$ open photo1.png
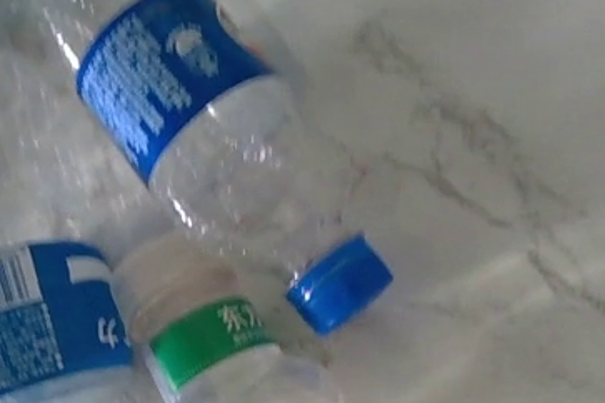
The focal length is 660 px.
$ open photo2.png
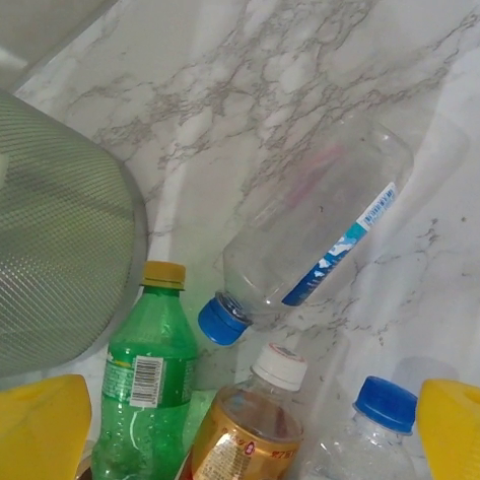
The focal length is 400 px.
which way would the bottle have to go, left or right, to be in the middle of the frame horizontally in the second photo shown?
Right
